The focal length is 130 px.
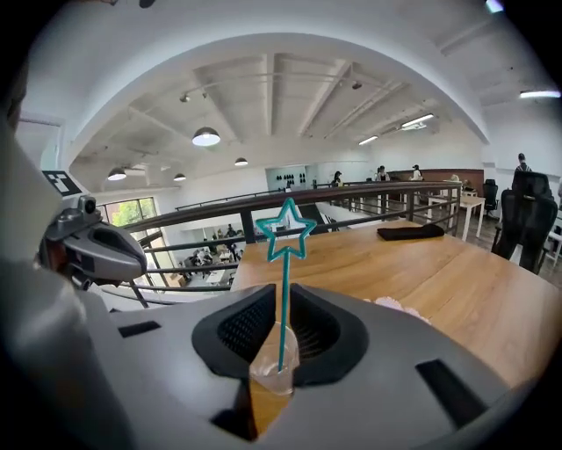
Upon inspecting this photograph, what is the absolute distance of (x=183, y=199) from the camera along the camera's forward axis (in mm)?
5046

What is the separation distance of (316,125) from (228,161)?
139.41 inches

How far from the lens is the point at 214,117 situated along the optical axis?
2.736m

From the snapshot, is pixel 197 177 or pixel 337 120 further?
pixel 197 177

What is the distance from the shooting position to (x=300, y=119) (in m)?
3.692

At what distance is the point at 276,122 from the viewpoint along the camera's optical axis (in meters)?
3.768

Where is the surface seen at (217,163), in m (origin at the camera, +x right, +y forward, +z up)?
(-2.552, 4.688, 2.343)

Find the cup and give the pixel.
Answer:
(270, 377)

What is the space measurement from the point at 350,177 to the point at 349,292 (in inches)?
245.72

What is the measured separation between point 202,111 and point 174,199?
166.81 inches

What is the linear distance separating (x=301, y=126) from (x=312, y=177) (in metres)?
2.112

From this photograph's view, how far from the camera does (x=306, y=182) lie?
557.0 cm

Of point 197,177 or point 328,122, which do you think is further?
point 197,177

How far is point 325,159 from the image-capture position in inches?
201.09

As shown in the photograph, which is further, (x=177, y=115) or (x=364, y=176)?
(x=364, y=176)

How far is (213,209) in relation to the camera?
698mm

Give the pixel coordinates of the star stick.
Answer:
(284, 263)

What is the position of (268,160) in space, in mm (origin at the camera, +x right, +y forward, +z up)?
(-541, 4956, 2452)

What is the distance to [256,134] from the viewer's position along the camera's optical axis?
4341 millimetres
